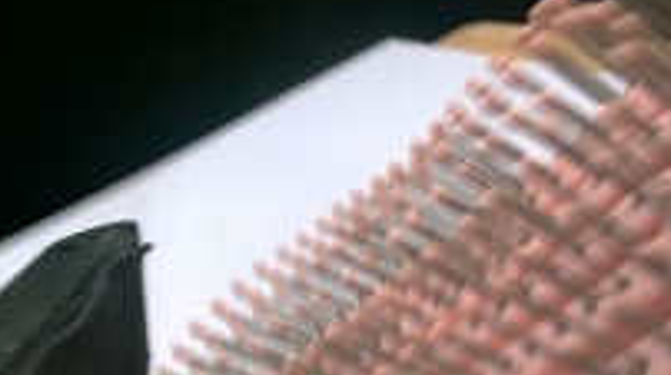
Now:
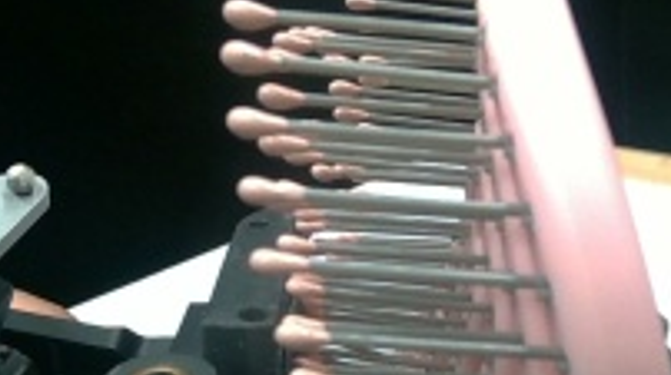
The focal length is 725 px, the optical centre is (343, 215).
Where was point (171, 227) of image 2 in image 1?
[118, 145]
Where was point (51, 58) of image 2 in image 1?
out of view
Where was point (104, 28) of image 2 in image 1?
out of view
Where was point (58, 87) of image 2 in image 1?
out of view
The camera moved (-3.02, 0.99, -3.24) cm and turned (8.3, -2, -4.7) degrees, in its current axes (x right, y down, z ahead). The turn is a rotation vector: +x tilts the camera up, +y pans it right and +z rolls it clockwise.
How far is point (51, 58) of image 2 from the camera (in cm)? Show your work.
In image 1: out of view, so can't triangulate
Estimated depth ≈ 108.3 cm
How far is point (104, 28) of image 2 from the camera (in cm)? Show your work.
In image 1: out of view, so can't triangulate
Estimated depth ≈ 111.1 cm
